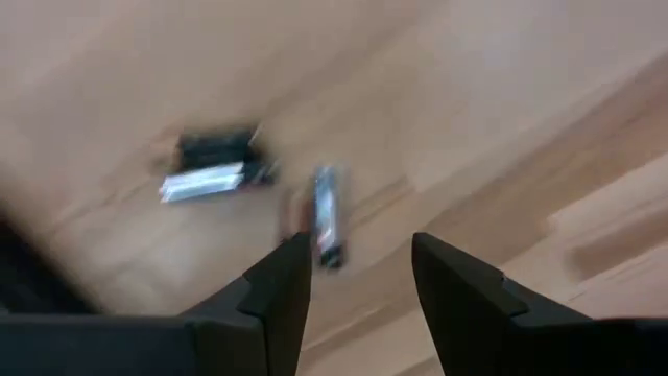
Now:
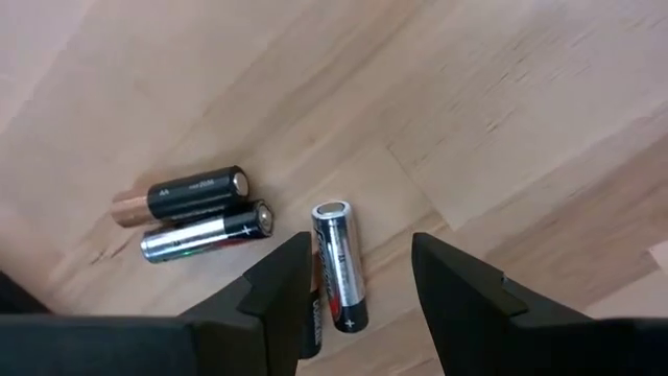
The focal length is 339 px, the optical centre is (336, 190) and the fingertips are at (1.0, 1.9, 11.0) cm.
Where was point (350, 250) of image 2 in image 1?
[338, 202]
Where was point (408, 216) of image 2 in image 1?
[386, 179]
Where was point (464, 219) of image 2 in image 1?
[427, 184]
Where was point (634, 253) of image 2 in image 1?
[541, 218]
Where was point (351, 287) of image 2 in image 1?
[333, 233]
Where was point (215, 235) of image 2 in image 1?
[228, 184]
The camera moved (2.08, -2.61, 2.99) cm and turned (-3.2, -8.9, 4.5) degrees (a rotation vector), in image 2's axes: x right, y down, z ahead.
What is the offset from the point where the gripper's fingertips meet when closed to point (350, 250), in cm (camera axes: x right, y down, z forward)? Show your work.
Match in image 1: (338, 202)
Lens distortion: small
With the camera's turn undone = (338, 202) rotated by (3.2, 8.9, -4.5) degrees = (391, 181)
Shift in y = 181 - 250 = -69 px
Pixels from centre = 181 - 190 = -9 px
Depth = (focal length * move down - pixels from centre * move ahead) / shift = (339 * (-2.61) - (-9) * 2.99) / (-69) = (-884.79 - (-26.91)) / (-69) = -857.88 / (-69) = 12.4 cm
Right of the camera = (x - centre x) * depth / focal length = (350 - 336) * 12.4 / 339 = 0.5 cm
Down from the camera = (y - centre y) * depth / focal length = (250 - 190) * 12.4 / 339 = 2.2 cm
Offset = (right, down, depth) - fingertips = (0.5, 2.2, 12.4) - (1.0, 1.9, 11.0) = (-0.5, 0.3, 1.4) cm
Is that point where the fingertips would close? maybe
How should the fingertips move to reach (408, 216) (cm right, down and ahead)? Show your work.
Match in image 1: (386, 179)
Lens distortion: small
With the camera's turn undone = (386, 179) rotated by (3.2, 8.9, -4.5) degrees = (440, 153)
Shift in y = 153 - 216 = -63 px
Pixels from centre = 153 - 190 = -37 px
Depth = (focal length * move down - pixels from centre * move ahead) / shift = (339 * (-2.61) - (-37) * 2.99) / (-63) = (-884.79 - (-110.63)) / (-63) = -774.16 / (-63) = 12.3 cm
Right of the camera = (x - centre x) * depth / focal length = (408 - 336) * 12.3 / 339 = 2.6 cm
Down from the camera = (y - centre y) * depth / focal length = (216 - 190) * 12.3 / 339 = 0.9 cm
Offset = (right, down, depth) - fingertips = (2.6, 0.9, 12.3) - (1.0, 1.9, 11.0) = (1.6, -1.0, 1.3) cm
Is that point where the fingertips would close? no
